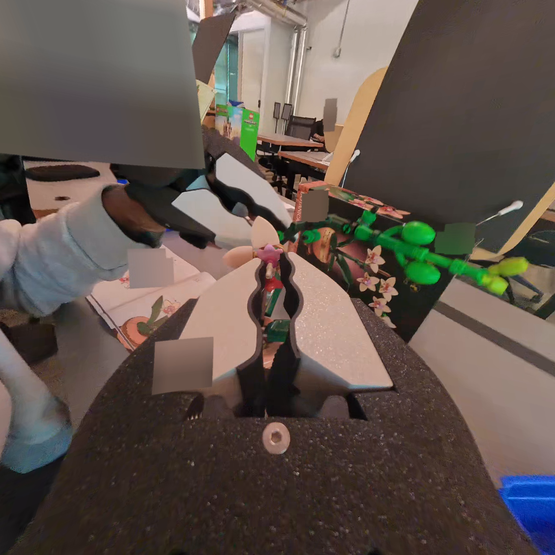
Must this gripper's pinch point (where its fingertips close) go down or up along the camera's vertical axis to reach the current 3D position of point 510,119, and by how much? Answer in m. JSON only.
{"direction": "up", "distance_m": 0.192}

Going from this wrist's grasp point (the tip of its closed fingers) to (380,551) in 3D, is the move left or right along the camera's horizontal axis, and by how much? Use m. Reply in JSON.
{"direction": "right", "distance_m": 0.018}

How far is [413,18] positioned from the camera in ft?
1.21

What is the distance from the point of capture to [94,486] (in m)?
0.04

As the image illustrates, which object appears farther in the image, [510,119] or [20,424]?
[510,119]

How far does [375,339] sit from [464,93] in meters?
0.44

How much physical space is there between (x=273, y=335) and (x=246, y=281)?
167mm

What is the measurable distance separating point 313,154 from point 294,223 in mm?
2608

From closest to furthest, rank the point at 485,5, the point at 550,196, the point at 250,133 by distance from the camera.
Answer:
the point at 550,196, the point at 485,5, the point at 250,133

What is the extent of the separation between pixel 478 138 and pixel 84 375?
0.59m

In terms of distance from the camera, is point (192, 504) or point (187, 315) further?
point (187, 315)

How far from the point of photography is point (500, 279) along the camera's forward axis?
0.317ft

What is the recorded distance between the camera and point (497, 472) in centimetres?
25.0

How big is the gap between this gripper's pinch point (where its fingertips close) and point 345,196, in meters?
0.27

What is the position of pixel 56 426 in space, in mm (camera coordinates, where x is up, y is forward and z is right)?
(-160, 250, -237)

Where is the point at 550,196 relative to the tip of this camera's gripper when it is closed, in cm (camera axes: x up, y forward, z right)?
(8.8, 14.2, 33.6)

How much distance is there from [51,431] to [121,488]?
1.054 feet

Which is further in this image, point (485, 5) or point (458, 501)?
point (485, 5)

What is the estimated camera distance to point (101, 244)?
0.764 ft

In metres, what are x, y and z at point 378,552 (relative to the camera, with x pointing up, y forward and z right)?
(-0.043, 0.037, 0.016)

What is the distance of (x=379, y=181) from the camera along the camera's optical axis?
0.42 m

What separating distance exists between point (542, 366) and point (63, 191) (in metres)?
1.17

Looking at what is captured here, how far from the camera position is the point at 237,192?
188 millimetres

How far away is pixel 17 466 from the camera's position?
0.25m

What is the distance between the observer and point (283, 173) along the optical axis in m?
2.64

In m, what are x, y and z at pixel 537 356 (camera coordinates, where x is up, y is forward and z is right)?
(-0.137, 0.403, 0.449)

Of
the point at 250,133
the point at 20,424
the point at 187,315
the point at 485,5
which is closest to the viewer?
the point at 187,315
